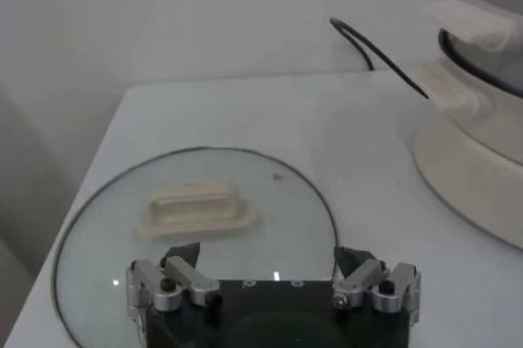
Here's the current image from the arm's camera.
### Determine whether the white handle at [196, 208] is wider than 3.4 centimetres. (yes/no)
Yes

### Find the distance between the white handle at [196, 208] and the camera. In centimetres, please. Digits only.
30.8

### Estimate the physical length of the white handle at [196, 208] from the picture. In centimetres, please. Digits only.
10.0

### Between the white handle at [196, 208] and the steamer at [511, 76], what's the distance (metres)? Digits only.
0.286

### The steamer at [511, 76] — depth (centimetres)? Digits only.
26.5

